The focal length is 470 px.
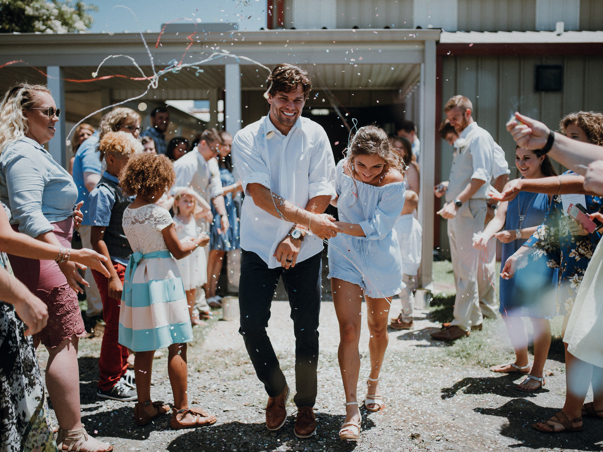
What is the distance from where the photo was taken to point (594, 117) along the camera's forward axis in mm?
2723

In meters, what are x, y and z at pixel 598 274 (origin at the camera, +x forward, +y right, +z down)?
(2.07, 1.34, 0.22)

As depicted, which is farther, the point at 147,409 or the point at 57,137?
the point at 57,137

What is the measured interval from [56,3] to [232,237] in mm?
19258

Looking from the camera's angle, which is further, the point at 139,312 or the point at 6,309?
the point at 139,312

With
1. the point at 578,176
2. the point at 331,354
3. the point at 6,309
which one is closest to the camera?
the point at 6,309

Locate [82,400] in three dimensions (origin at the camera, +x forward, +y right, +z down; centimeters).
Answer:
(297, -138, 110)

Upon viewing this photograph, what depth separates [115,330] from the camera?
2951 millimetres

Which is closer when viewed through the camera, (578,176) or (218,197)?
(578,176)

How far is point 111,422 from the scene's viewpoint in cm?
267

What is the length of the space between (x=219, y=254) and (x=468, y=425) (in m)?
3.29

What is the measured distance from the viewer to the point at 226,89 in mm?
5584

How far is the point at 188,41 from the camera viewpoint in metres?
5.57

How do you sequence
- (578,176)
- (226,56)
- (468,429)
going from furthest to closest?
(226,56) → (468,429) → (578,176)

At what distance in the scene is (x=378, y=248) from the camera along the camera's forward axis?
2639mm

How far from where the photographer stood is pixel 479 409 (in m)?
2.73

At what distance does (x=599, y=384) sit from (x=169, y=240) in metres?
2.57

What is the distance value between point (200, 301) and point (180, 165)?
1382mm

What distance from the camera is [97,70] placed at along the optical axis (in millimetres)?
6429

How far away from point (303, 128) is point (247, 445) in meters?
1.67

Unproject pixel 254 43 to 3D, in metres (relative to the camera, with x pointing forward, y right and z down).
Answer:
(5.66, -0.57, -2.21)

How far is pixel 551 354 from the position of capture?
3.56 m

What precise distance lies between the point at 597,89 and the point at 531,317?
638 cm
